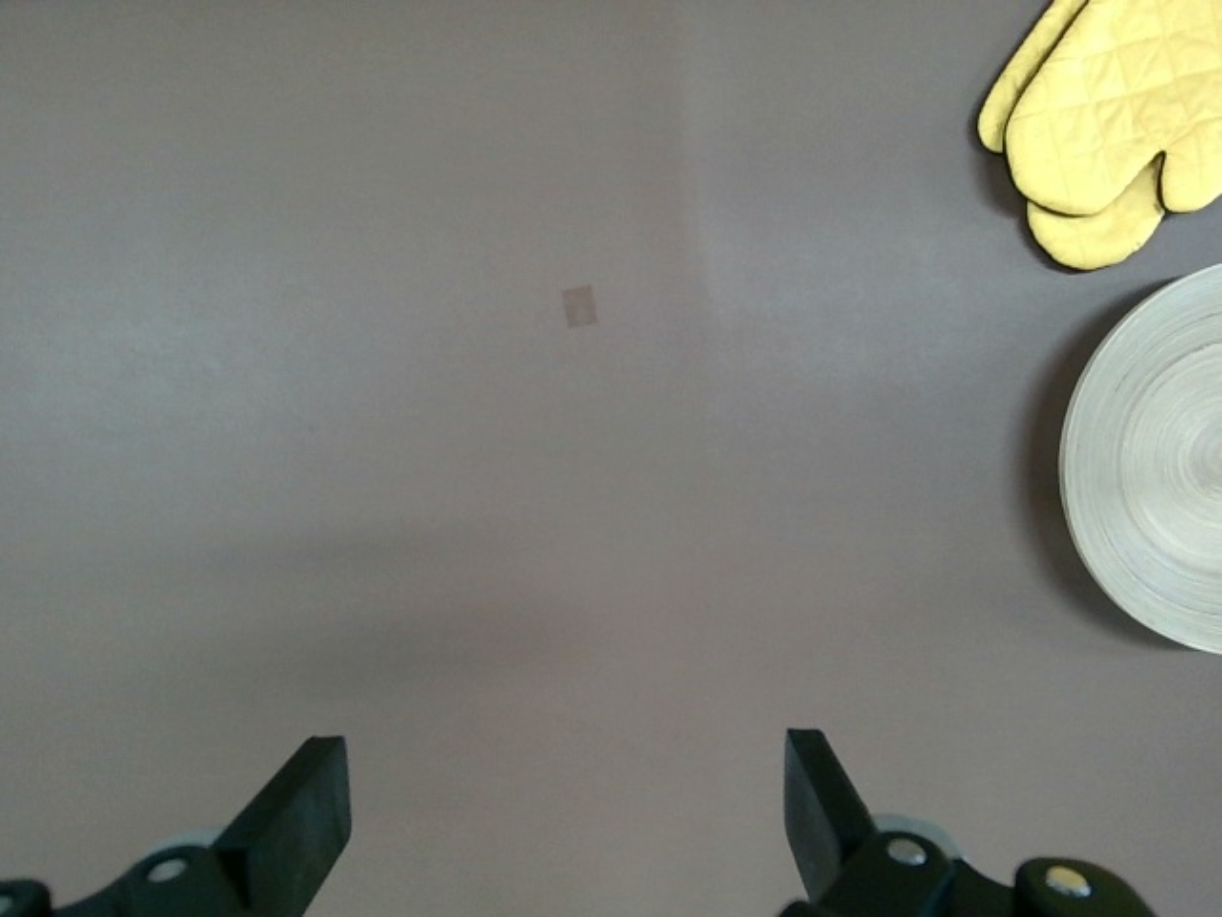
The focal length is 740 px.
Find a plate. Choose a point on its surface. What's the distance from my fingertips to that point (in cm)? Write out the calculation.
Where the fingertips would meet: pixel (570, 746), depth ≈ 16.4 cm
Plate: pixel (1142, 421), depth ≈ 56.6 cm
Forward = object depth − fingertip depth = 56.6 − 16.4 = 40.2 cm
Right of the fingertips ≈ 41.7 cm
Down from the fingertips ≈ -9.8 cm
Straight-line distance = √(forward² + right² + down²) = √(40.2² + 41.7² + (-9.8)²) = 58.7 cm
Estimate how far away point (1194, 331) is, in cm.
55.3
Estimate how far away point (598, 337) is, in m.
0.583
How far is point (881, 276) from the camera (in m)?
0.578
